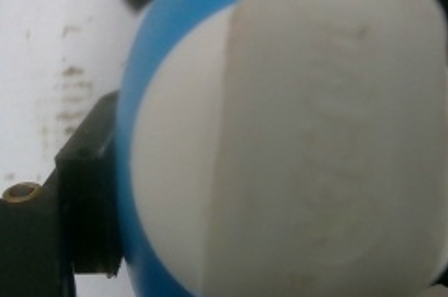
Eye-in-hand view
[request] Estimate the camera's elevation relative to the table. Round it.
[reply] It's 0.31m up.
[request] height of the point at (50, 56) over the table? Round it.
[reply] Its height is 0.00m.
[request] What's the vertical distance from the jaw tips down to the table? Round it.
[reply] I'd estimate 0.19m.
